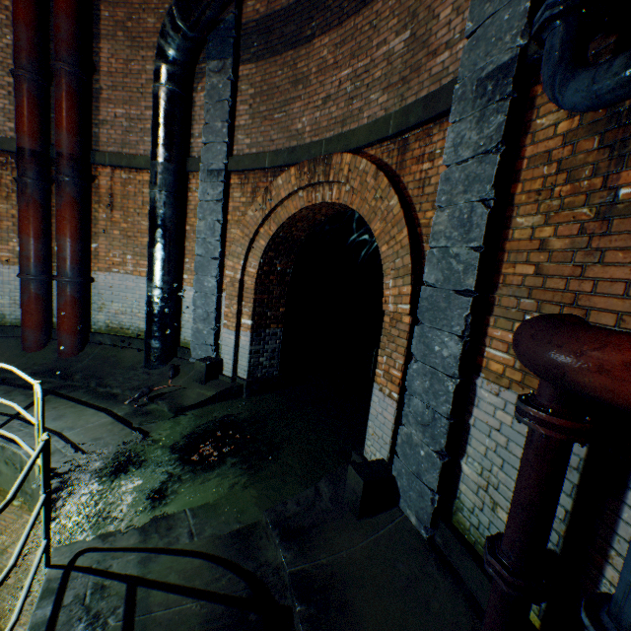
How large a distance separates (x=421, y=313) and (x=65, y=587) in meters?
4.05

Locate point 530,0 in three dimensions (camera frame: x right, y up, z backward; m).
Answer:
(1.60, 2.35, -2.35)

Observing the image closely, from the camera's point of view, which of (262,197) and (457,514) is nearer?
(457,514)

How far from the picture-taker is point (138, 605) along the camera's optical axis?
8.62 ft

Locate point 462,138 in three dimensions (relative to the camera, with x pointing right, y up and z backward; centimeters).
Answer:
(135, 162, -289)

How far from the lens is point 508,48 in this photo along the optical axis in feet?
8.20

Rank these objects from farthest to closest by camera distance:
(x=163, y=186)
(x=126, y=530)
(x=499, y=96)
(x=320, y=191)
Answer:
(x=163, y=186) → (x=320, y=191) → (x=126, y=530) → (x=499, y=96)

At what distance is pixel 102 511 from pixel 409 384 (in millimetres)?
4172

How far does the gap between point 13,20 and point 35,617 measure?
9.81 meters

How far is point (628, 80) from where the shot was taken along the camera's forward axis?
1.50 m

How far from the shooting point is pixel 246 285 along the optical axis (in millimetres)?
6641

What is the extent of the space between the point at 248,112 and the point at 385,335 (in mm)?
5237

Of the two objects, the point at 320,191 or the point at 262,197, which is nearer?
the point at 320,191

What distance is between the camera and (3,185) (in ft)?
23.4

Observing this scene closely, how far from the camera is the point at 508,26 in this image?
98.7 inches

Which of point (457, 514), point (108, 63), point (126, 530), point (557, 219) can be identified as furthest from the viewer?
point (108, 63)

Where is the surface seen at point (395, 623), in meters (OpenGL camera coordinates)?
(0.65, -2.47, -2.53)

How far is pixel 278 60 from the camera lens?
577 centimetres

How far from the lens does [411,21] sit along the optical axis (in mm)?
3838

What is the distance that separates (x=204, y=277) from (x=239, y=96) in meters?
3.71

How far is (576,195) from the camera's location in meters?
2.12

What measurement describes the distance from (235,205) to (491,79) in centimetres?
506

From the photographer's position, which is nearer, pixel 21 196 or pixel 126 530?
pixel 126 530
